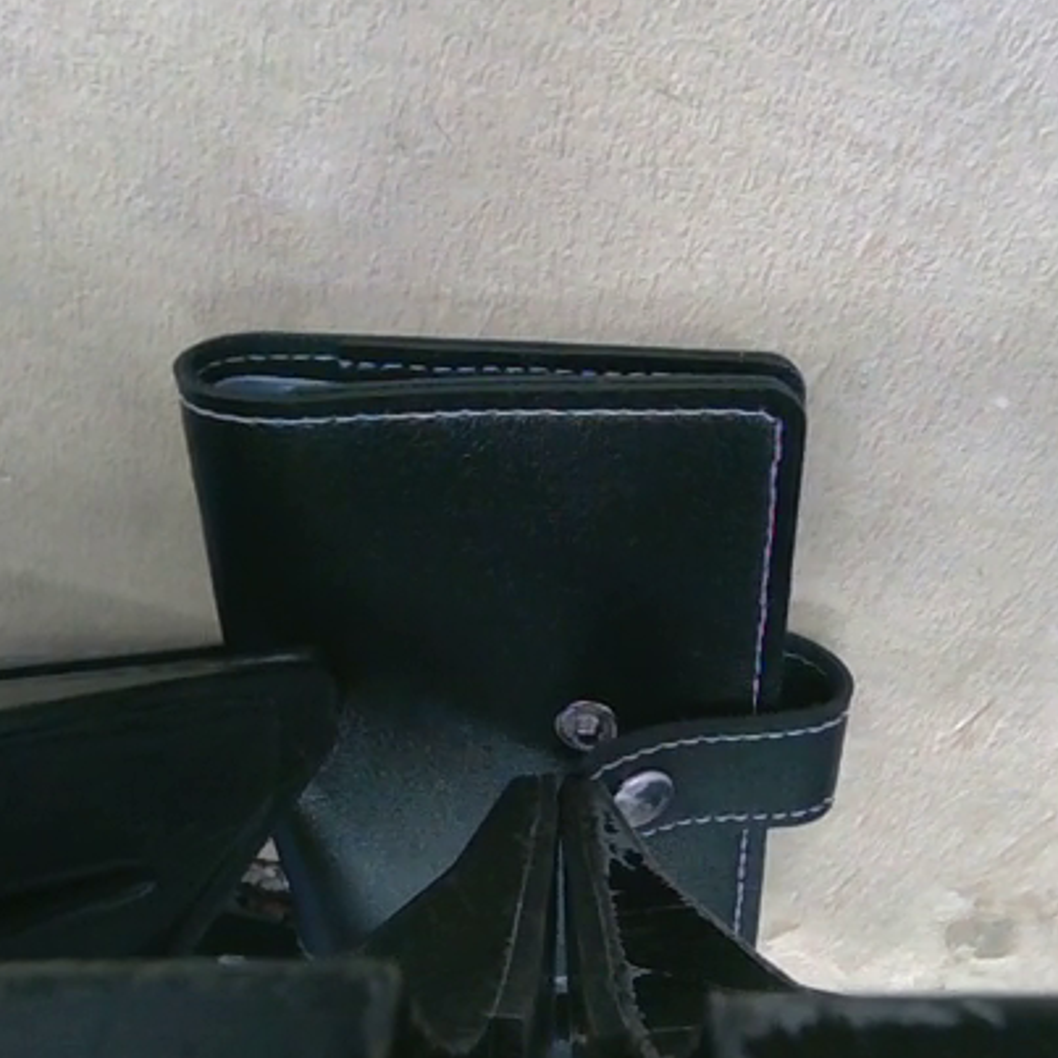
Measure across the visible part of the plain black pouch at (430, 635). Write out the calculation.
Physical span ~ 7.6 cm
Edges: (226, 644), (785, 622)
Apparent span = sqrt((785 - 226)**2 + (644 - 622)**2) = 559 px
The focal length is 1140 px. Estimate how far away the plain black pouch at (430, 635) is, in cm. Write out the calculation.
Distance = focal length * physical span / apparent span = 1140 * 7.6 / 559 = 15.5 cm
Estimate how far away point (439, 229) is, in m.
0.13
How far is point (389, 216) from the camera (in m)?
0.13
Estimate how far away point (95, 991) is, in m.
0.03
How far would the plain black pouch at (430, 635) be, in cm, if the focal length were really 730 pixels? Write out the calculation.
Distance = focal length * physical span / apparent span = 730 * 7.6 / 559 = 9.9 cm
